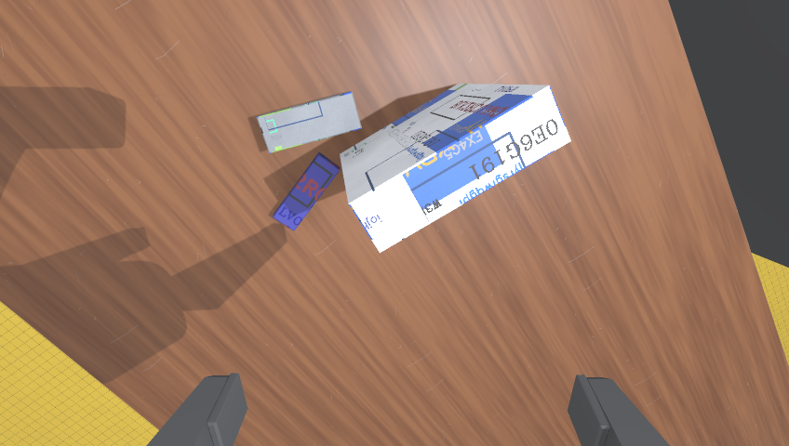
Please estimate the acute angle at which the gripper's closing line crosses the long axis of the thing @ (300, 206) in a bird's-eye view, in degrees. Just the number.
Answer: 51
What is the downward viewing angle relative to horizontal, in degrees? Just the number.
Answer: 69
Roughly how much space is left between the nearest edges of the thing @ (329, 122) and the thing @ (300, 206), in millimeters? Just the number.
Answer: 11
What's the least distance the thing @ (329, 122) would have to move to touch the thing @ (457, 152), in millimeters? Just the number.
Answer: 11
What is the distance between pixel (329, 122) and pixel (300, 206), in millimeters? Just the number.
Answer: 69
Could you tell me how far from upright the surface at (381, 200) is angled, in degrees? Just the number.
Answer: 90
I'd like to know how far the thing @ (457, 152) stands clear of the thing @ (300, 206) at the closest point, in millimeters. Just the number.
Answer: 5
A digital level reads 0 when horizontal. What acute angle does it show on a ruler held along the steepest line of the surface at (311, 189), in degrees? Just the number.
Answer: 0
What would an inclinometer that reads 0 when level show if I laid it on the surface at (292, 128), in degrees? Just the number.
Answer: 0
